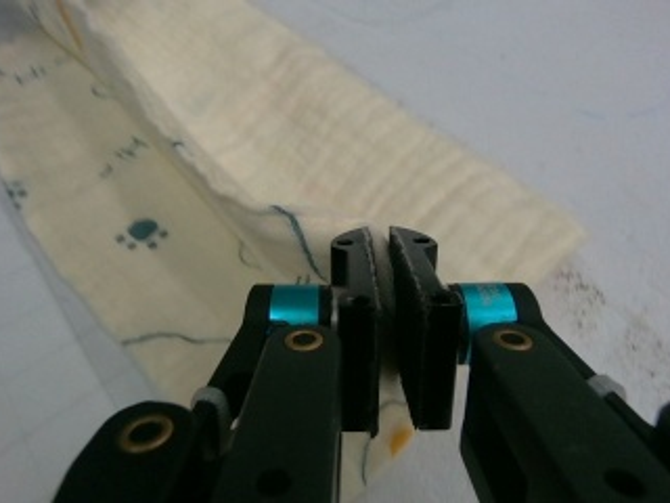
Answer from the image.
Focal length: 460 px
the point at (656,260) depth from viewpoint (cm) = 16.6
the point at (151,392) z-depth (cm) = 13.1
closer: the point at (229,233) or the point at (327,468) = point at (327,468)
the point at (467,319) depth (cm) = 7.7
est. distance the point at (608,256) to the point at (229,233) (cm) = 14.0
